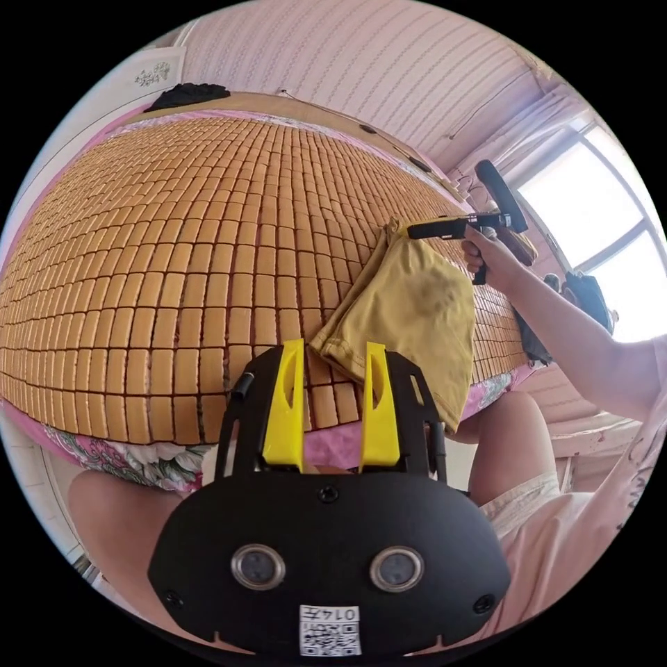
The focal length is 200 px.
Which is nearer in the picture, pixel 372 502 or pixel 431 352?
pixel 372 502

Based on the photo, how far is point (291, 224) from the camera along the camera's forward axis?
254 mm

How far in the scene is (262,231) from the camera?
0.23m

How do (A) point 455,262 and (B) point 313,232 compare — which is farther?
(A) point 455,262

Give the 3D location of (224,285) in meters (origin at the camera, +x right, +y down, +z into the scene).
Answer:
(-0.121, -0.060, 0.189)

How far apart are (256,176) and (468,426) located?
805 mm

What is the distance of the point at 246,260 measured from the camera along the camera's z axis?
209mm

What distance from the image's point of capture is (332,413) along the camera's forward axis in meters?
0.19

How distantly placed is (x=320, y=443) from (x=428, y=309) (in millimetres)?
257

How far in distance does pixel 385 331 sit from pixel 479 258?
0.692ft

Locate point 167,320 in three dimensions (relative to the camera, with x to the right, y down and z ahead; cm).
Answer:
(-16.7, -2.0, 15.1)

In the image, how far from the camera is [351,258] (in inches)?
10.99

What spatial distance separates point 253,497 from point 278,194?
0.38 meters

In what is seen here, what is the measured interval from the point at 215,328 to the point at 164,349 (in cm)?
5.7

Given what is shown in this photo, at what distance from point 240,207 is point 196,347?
0.693 feet

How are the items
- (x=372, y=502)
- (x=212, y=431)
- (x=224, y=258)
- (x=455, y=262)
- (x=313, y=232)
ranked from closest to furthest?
(x=372, y=502) → (x=212, y=431) → (x=224, y=258) → (x=313, y=232) → (x=455, y=262)

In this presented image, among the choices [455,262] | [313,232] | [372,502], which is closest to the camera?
[372,502]

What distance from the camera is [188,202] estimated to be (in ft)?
0.63

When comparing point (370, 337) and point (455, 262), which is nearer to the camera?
point (370, 337)

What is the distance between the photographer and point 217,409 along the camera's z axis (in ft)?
0.49

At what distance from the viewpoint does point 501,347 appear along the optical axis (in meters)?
0.44

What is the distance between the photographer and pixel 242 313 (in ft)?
0.62

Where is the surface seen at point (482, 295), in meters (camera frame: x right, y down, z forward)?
(0.431, -0.132, 0.471)
